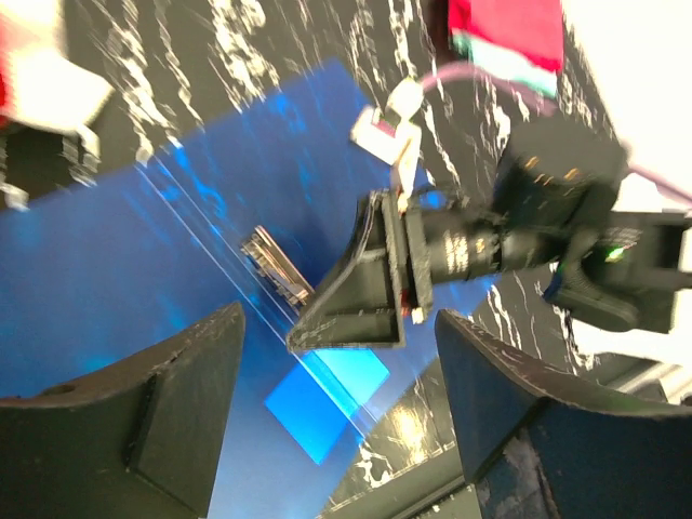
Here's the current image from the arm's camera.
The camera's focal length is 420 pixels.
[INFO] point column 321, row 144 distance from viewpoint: 44.3 centimetres.
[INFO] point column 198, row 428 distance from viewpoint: 10.2 centimetres.
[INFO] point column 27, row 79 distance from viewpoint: 27.0 centimetres.
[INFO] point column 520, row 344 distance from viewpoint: 49.8 centimetres.
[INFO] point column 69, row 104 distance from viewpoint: 32.4 centimetres.
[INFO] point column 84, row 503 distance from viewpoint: 6.3 centimetres.
